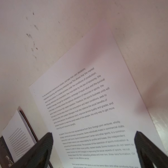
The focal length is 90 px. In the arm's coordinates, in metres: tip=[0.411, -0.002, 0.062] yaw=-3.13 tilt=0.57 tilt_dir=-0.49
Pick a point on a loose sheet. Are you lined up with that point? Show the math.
Loose sheet: pixel (91, 94)
Where the gripper would land: (107, 115)
Offset right in the picture ≈ -0.027 m
Offset up in the picture ≈ 0.025 m
Picture right, in the arm's axes = (cos(yaw), sin(yaw)) = (cos(-3.13), sin(-3.13)) = (-1.000, -0.012)
Picture up, in the arm's axes = (-sin(yaw), cos(yaw)) = (0.012, -1.000)
Move = offset right · picture right + offset up · picture up = -0.027 · (-1.000, -0.012) + 0.025 · (0.012, -1.000) = (0.027, -0.025) m
Goal = tip + move = (0.411, -0.002) + (0.027, -0.025) = (0.438, -0.027) m
Length of the move = √(0.027² + (-0.025)²) = 0.037 m
Lined up (within 0.02 m)? 0.037 ≥ 0.02, so no
